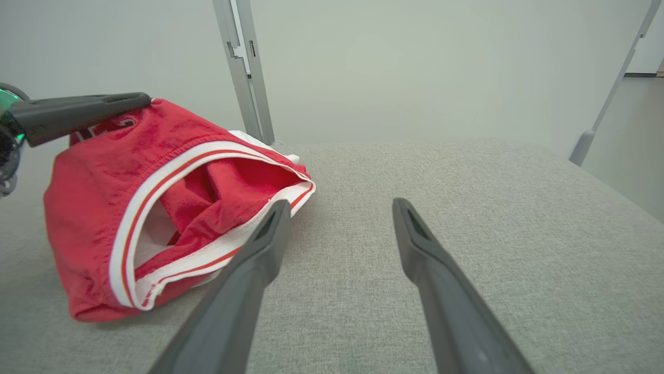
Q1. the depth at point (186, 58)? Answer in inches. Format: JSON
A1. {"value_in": 24.6}

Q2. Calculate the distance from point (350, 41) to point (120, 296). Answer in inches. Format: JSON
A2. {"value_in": 25.2}

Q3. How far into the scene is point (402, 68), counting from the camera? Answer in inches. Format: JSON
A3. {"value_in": 25.2}

